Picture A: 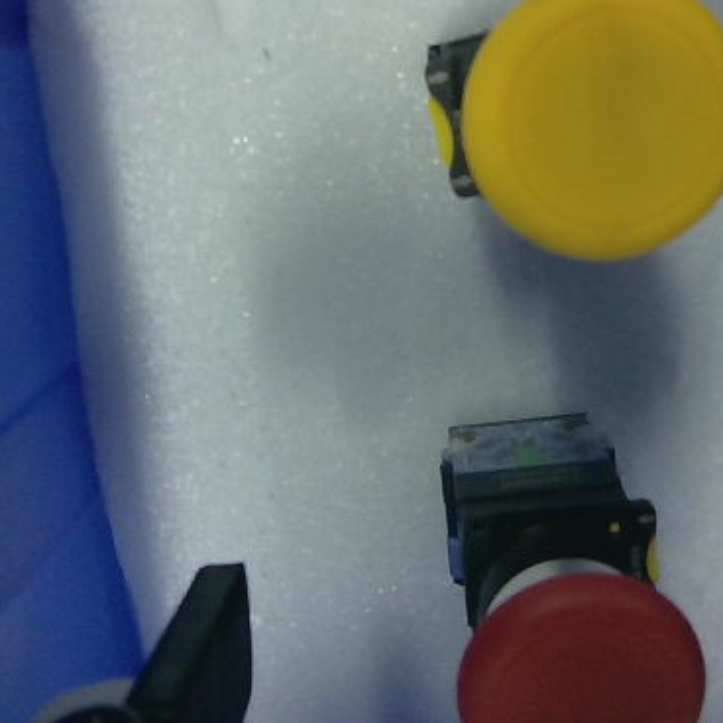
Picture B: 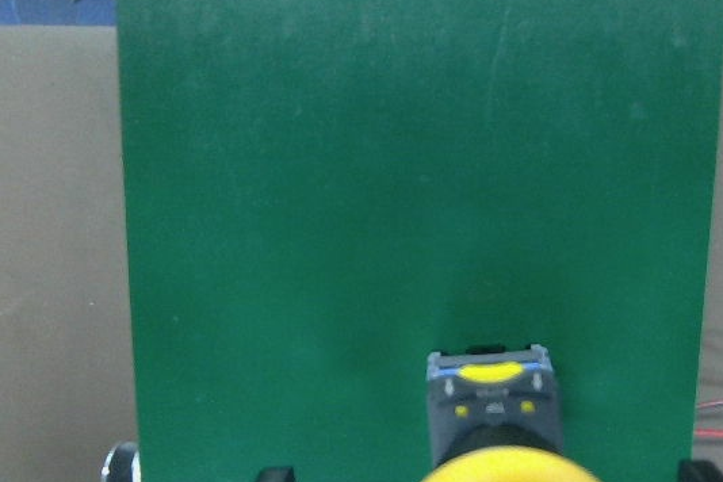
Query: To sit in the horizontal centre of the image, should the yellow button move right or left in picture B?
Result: left
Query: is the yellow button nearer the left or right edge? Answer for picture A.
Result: right
